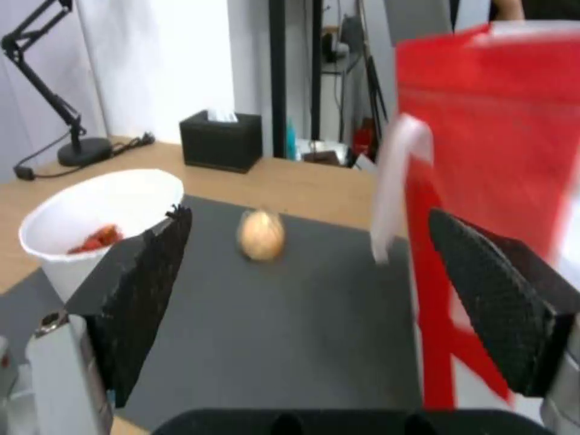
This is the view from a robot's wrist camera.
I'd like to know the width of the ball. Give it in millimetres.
84 mm
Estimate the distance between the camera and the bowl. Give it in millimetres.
552 mm
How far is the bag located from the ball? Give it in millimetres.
386 mm
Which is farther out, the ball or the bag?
the ball
